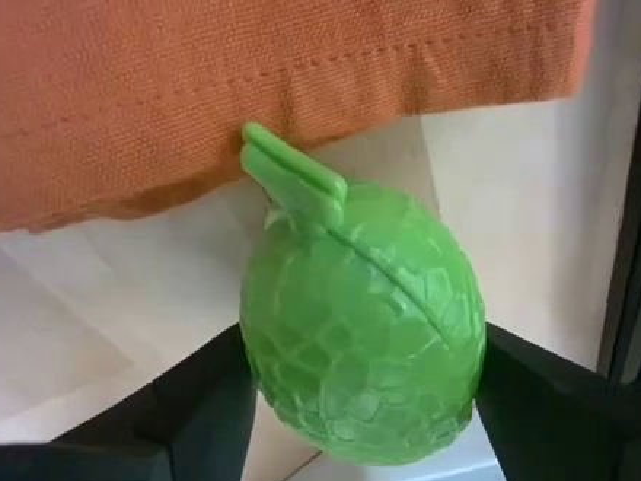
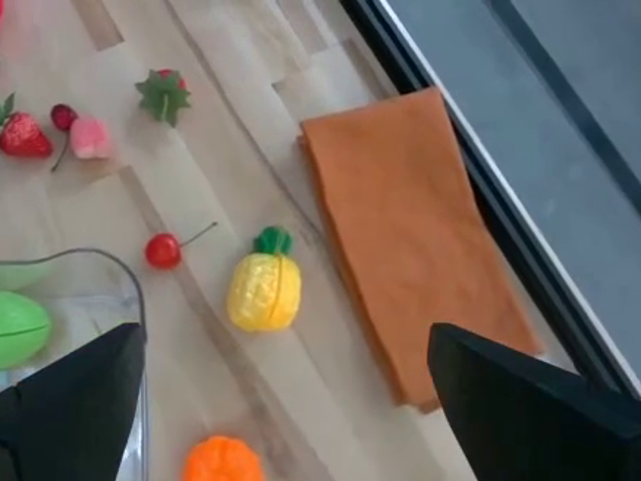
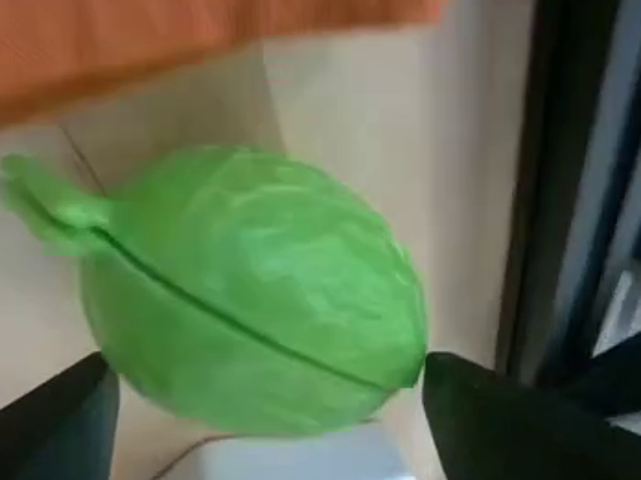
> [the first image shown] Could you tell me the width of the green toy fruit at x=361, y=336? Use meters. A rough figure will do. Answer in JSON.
{"estimate_m": 0.04}
